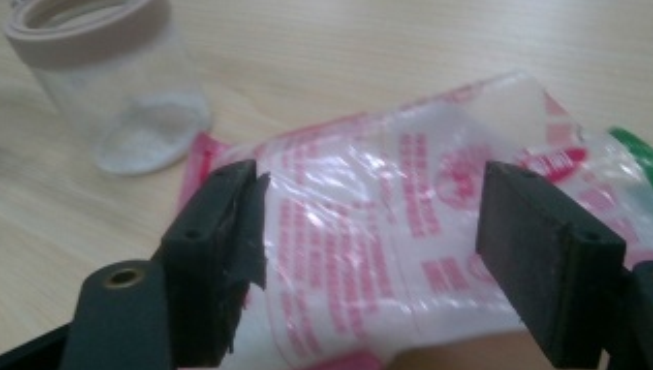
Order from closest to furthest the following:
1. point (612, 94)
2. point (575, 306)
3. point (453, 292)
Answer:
point (575, 306) < point (453, 292) < point (612, 94)

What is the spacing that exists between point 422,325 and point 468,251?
0.028 metres

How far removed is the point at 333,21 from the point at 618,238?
13.33 inches

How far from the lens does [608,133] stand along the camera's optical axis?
6.39 inches

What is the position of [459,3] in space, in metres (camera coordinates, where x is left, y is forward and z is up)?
(-0.111, 0.364, 0.151)

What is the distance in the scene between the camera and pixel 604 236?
7.0cm

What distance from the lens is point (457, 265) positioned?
5.39 inches

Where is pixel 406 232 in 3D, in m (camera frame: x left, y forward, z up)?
(-0.027, 0.152, -0.016)

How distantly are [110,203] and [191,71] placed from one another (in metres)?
0.091

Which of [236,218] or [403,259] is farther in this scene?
[403,259]

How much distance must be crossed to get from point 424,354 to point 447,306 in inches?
2.33

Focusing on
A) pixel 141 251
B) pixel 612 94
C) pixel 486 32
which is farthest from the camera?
pixel 486 32

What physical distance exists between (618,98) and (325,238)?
21.5 cm

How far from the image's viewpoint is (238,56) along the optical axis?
1.162 feet

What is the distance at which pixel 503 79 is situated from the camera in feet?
0.565

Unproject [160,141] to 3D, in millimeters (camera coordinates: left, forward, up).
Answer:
(96, 259, 25)

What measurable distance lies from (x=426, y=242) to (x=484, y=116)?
5.8 cm

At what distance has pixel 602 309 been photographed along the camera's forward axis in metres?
0.071

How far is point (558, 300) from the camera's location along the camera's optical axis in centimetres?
7.3

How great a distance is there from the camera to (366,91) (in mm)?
299

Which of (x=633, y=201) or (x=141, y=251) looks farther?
(x=141, y=251)

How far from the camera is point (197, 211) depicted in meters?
0.079

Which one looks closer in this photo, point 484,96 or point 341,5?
point 484,96
